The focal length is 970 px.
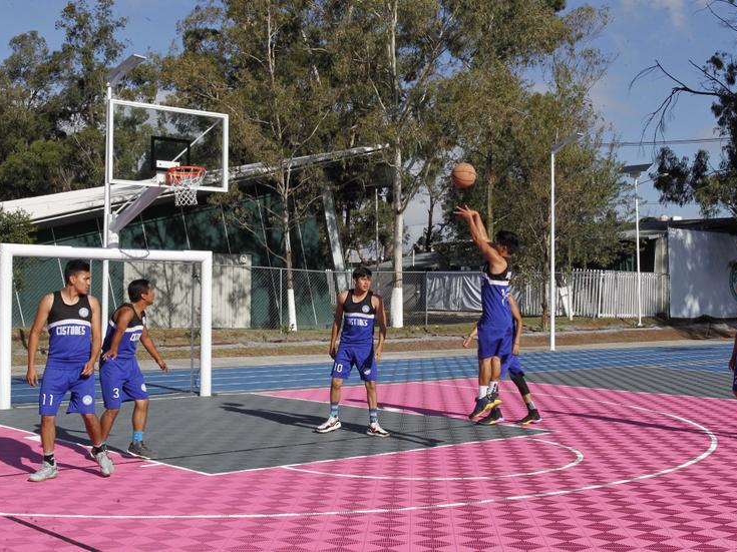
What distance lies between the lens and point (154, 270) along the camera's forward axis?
35.8 meters

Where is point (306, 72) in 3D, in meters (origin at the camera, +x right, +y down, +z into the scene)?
(-2.55, -8.35, 39.90)

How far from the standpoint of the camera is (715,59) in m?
52.5

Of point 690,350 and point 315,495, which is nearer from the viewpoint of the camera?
point 315,495

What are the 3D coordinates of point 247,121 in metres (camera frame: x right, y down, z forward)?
(-4.50, -5.73, 36.11)

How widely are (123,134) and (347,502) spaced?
52.1m

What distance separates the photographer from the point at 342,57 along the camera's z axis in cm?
3812

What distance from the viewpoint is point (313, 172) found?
37.7 meters

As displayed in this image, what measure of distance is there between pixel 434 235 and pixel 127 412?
64.0 meters

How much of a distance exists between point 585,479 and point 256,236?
3062 centimetres

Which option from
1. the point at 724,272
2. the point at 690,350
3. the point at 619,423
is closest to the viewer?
the point at 619,423

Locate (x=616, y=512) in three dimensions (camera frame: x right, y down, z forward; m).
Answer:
(2.06, 1.97, 8.09)

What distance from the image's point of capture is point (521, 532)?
7.37m

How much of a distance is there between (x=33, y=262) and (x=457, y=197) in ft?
104

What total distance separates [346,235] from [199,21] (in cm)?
1571

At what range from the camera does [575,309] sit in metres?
46.0

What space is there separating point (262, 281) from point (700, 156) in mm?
28781

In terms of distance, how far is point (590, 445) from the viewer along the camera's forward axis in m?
11.8

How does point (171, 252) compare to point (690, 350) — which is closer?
point (171, 252)

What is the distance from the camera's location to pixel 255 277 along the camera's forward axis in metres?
38.1

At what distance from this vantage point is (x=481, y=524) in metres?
7.64

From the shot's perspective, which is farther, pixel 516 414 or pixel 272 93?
pixel 272 93

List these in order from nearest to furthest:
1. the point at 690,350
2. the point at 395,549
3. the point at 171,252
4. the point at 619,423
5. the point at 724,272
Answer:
the point at 395,549, the point at 619,423, the point at 171,252, the point at 690,350, the point at 724,272
